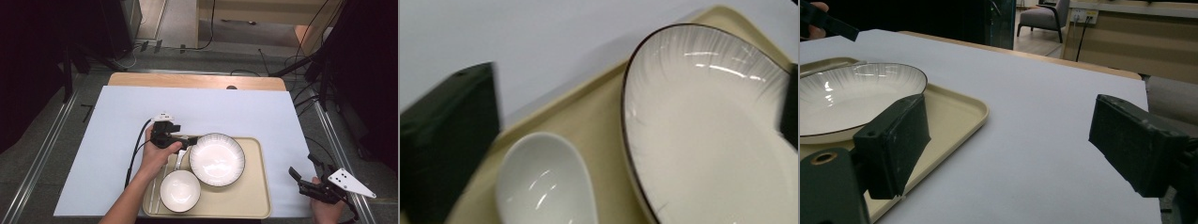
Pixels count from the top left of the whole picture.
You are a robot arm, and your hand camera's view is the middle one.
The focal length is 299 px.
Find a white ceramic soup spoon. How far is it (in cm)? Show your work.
Pixel: (547, 187)
Edge pixels: (496, 183), (591, 183)
Span in pixels = 591 - 496 = 95 px
Actual span ≈ 4.3 cm
Distance = focal length × actual span / span in pixels = 299 × 4.3 / 95 = 13.5 cm
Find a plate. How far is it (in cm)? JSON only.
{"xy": [721, 132], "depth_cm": 21.6}
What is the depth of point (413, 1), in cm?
17.7
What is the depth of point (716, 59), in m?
0.232
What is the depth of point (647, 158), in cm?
17.8
